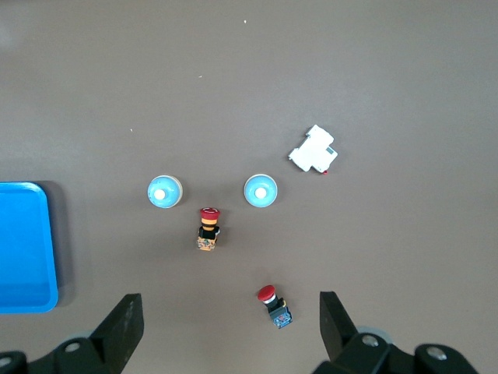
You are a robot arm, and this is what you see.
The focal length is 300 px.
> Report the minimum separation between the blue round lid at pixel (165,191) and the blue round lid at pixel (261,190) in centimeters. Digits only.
12.0
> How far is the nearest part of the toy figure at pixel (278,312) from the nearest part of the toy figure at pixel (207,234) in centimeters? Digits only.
12.5
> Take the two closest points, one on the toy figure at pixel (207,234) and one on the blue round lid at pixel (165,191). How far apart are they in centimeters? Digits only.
4.3
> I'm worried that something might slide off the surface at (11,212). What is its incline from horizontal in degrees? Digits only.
1
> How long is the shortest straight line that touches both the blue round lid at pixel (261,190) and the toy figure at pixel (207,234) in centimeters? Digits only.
5.6
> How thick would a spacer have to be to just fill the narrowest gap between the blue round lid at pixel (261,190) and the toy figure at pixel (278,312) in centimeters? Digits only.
16.3
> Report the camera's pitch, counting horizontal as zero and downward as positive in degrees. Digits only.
83
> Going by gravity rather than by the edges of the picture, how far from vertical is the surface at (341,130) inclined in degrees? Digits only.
90
